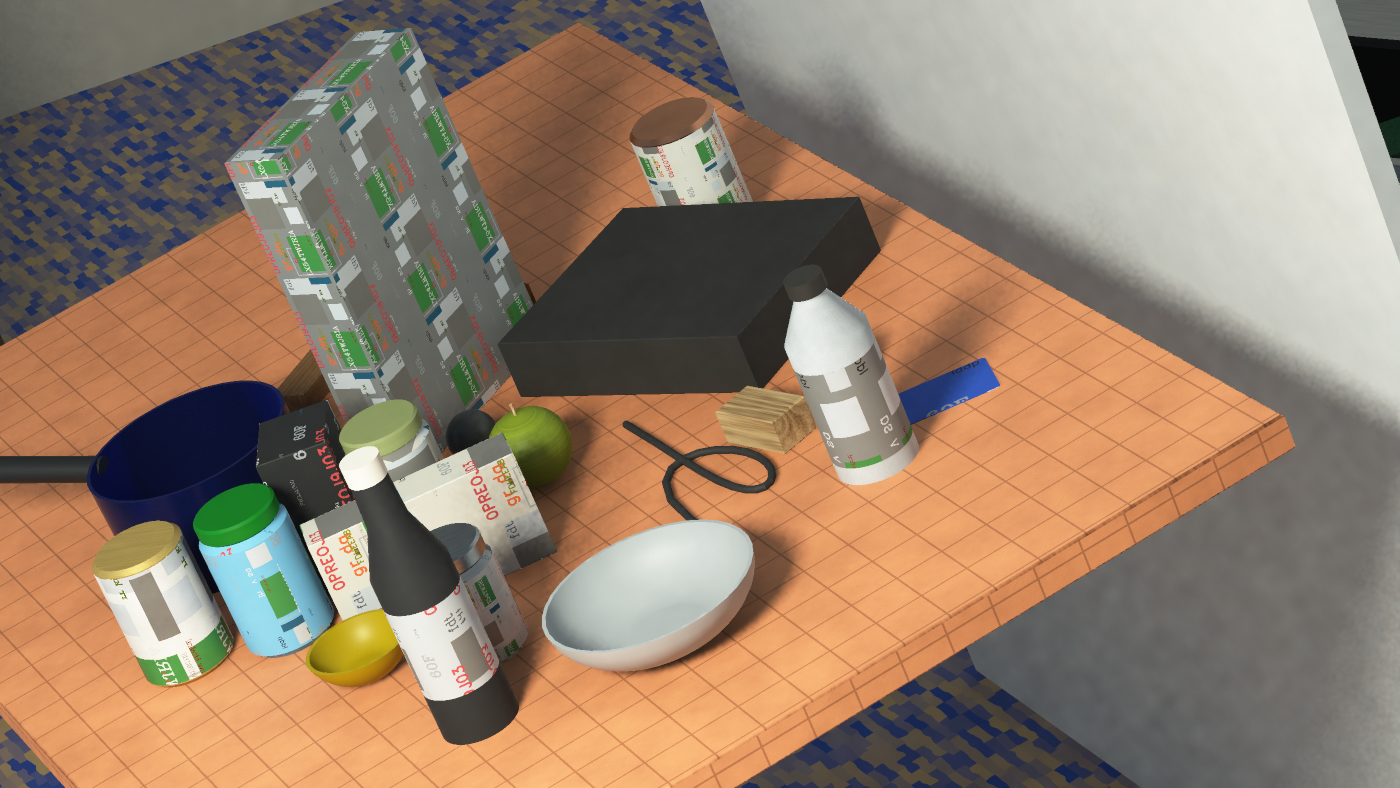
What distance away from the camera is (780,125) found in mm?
4836

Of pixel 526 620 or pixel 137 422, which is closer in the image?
pixel 526 620

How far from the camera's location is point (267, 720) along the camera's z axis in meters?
3.868

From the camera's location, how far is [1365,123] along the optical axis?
3651mm

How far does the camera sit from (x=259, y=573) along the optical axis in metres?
3.903

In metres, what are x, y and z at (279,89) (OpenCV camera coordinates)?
(-0.584, -0.423, 7.191)

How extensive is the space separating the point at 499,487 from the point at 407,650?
23.2 cm

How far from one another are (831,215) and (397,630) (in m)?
0.622

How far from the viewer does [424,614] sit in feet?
12.058

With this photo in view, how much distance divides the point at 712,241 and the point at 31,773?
72.14 inches

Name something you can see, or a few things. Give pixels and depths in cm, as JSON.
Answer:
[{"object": "block", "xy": [766, 419], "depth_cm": 392.0}, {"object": "box", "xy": [383, 234], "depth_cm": 408.9}]

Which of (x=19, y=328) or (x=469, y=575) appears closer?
(x=469, y=575)

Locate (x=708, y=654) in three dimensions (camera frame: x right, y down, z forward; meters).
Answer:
(0.006, 0.187, 3.712)

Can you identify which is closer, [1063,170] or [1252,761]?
[1063,170]

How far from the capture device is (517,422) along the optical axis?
4.002m

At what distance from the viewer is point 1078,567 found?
3.668m

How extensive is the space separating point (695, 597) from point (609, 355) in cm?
36.5

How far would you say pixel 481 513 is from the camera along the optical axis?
3.900 m
